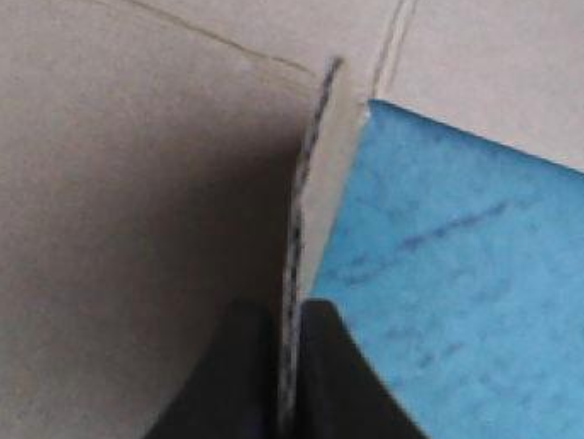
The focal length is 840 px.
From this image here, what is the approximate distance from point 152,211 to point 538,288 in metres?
0.092

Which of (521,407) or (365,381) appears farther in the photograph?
(521,407)

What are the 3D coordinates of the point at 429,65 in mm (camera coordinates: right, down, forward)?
(31, -35, 189)

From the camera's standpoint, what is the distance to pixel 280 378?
4.29 inches

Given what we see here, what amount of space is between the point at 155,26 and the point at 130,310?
0.205 ft

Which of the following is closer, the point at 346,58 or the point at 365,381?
the point at 365,381

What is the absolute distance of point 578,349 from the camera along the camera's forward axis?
20.6cm

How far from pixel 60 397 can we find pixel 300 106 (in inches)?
3.25

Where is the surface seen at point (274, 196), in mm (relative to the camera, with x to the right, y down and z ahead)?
(-4, -5, 188)

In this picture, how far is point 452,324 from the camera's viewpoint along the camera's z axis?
0.200 metres

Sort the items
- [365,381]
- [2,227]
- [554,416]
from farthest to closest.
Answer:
[554,416] → [2,227] → [365,381]

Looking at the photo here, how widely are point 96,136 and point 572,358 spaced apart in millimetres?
122

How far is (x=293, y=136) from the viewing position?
186mm

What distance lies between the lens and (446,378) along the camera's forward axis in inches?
7.97

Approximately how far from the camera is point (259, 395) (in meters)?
0.095

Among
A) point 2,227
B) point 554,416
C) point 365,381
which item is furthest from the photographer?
point 554,416

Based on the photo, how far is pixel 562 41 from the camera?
0.631 feet

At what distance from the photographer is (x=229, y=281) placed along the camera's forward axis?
0.621ft

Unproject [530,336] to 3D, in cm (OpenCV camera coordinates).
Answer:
(5.6, 2.7, 20.4)

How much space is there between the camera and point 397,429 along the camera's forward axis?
87mm

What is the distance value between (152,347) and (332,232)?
4.8 cm

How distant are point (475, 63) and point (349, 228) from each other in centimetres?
4.7
